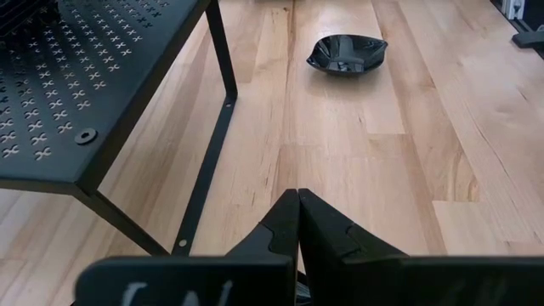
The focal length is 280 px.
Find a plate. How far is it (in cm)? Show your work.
Pixel: (348, 53)
Opposite edges: (312, 51), (384, 57)
Size in the image = √((384 − 312)² + (57 − 51)²) = 72 px
Physical size ≈ 9.2 cm
Depth = focal length × physical size / size in the image = 280 × 9.2 / 72 = 35.8 cm
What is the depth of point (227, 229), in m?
0.242
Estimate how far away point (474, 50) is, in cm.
38.4
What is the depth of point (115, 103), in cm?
14.1
